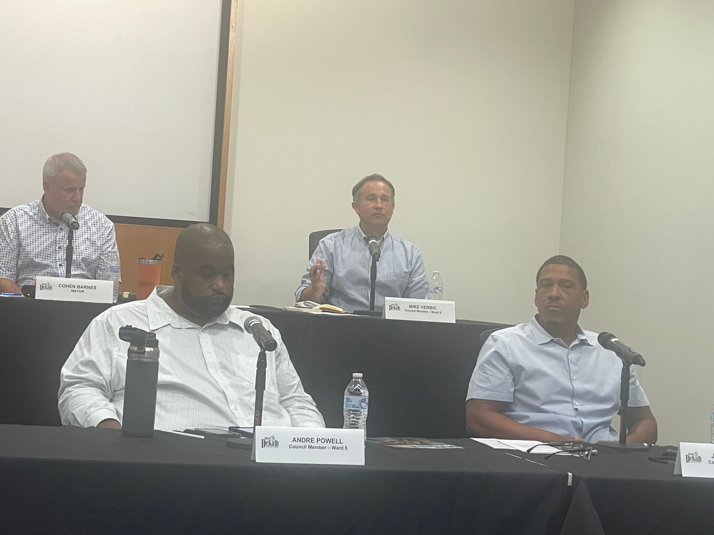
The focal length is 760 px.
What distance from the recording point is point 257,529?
130 cm

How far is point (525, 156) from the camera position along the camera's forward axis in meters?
5.36

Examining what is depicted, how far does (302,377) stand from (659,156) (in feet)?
8.03

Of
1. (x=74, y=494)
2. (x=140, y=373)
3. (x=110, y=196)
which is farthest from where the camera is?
(x=110, y=196)

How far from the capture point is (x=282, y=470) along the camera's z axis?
131 cm

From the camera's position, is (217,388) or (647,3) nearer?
(217,388)

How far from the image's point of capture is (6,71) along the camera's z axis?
4675mm

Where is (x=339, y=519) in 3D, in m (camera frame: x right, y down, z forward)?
(-0.03, 0.44, 1.33)

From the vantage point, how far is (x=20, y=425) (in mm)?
1540

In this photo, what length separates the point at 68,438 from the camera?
1415mm

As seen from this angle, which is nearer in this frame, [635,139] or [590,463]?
[590,463]

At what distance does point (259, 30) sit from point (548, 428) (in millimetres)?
3536

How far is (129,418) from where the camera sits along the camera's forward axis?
1.50 metres

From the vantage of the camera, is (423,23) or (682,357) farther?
(423,23)

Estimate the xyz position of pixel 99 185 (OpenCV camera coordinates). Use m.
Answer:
(-1.61, -0.51, 4.77)

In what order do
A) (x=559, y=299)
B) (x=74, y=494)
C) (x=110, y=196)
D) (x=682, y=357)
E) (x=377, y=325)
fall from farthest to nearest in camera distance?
(x=110, y=196) > (x=682, y=357) > (x=377, y=325) > (x=559, y=299) > (x=74, y=494)

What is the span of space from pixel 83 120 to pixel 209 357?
318 centimetres

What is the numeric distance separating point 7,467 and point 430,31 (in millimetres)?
4561

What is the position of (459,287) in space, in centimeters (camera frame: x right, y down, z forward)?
(71, 14, 528)

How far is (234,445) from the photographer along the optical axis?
147 centimetres

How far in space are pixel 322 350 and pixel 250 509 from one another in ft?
5.85

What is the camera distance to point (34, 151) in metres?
4.69

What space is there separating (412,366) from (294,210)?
7.02 feet
